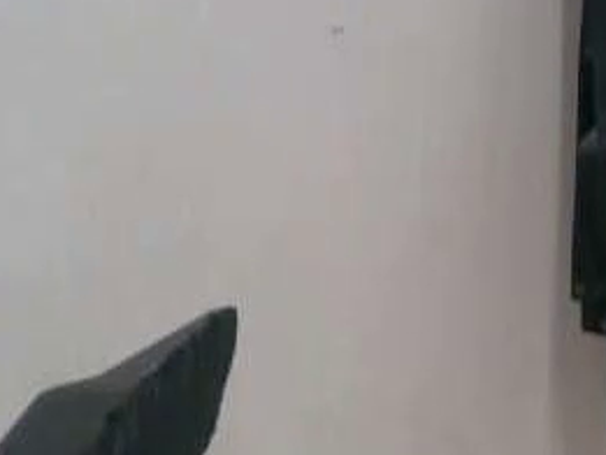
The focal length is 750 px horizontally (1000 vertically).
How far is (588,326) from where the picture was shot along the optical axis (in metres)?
0.49

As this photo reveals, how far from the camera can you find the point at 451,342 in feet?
1.89

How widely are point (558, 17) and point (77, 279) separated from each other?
0.37m

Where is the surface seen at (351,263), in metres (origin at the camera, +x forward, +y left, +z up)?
(0.569, -0.038, -0.021)

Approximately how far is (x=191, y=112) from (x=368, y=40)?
12.7 cm

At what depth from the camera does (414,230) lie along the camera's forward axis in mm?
558

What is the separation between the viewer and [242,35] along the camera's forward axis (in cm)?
53.8

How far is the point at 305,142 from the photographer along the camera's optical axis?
55.1 cm

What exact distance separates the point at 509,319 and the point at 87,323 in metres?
0.32

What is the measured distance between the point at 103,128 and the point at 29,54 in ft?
0.18

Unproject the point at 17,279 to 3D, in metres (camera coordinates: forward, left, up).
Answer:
(0.593, 0.199, -0.031)

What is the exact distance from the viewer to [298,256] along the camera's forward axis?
57.2 cm

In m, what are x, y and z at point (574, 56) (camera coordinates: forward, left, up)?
(0.519, -0.192, 0.092)

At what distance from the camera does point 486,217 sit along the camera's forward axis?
1.808ft

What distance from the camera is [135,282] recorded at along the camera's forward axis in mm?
587

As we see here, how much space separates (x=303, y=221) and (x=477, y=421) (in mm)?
185

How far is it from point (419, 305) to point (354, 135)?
109 millimetres

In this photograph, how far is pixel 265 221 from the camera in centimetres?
56.7
